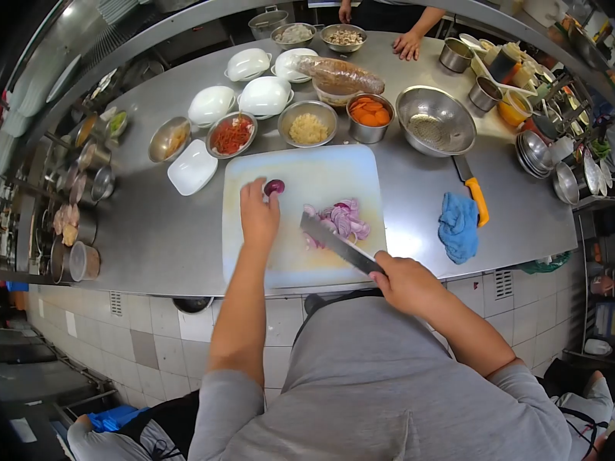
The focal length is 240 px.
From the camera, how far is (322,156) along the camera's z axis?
570 millimetres

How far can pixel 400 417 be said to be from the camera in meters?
0.168

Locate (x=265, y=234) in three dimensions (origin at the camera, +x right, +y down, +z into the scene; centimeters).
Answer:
(-8.0, 0.7, 44.2)

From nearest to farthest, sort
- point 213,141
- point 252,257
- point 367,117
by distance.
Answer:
point 252,257 < point 367,117 < point 213,141

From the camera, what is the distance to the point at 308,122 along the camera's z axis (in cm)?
62.2

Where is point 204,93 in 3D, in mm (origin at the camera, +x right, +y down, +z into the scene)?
(-340, -438, 619)

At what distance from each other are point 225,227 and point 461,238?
59.5cm

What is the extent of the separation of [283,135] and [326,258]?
1.084ft

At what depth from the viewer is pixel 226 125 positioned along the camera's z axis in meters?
0.631

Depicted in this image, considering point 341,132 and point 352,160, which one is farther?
point 341,132

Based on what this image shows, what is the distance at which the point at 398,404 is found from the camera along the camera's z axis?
188 millimetres

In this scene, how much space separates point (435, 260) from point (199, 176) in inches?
27.30

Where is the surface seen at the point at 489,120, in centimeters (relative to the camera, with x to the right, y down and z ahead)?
(68.5, -42.9, 63.2)

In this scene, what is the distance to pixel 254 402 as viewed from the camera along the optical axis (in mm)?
255

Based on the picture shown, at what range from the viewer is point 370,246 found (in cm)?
51.8

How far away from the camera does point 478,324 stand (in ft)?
0.916

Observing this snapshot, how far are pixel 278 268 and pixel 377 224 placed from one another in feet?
0.835

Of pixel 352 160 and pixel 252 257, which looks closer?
pixel 252 257

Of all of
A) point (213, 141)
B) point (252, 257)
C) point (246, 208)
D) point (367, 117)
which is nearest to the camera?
point (252, 257)

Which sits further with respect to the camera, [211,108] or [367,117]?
[211,108]

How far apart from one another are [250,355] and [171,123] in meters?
0.693

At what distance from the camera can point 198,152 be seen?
0.623 meters

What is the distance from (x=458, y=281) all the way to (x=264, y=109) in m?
1.473
